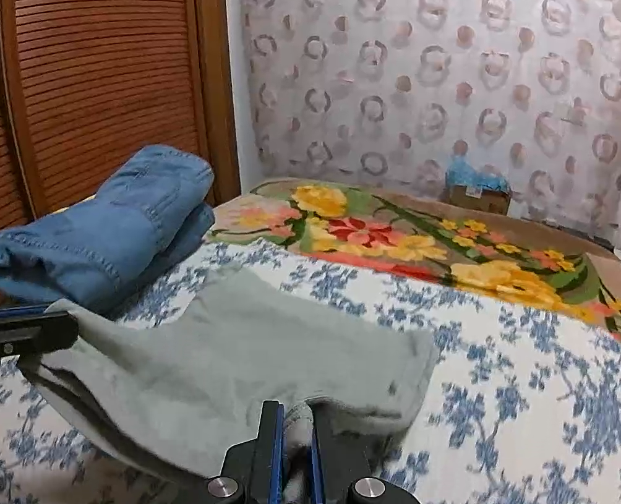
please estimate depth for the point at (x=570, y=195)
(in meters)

1.75

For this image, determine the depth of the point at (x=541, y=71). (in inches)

63

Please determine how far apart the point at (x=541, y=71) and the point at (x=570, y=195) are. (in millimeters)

656

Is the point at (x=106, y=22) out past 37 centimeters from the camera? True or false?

true

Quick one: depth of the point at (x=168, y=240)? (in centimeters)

43

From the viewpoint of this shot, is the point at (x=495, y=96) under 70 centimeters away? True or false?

false

